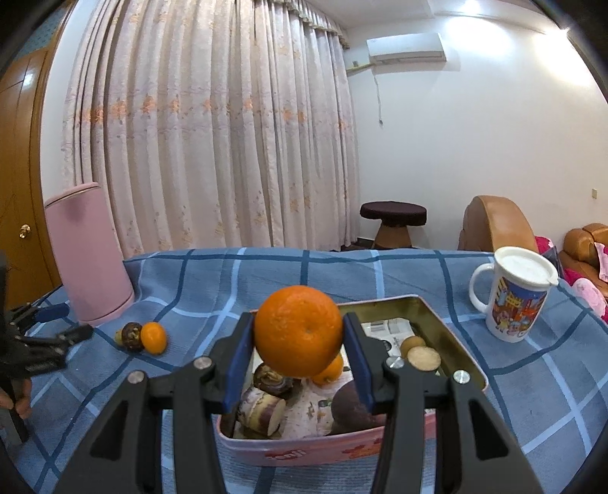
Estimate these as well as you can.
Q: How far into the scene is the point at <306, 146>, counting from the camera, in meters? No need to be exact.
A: 1.7
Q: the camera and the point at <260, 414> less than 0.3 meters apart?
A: yes
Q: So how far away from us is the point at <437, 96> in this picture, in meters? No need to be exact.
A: 1.5
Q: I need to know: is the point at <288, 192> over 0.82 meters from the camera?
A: yes
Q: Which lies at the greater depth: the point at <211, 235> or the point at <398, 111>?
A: point at <398, 111>
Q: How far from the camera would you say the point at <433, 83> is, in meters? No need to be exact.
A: 1.5
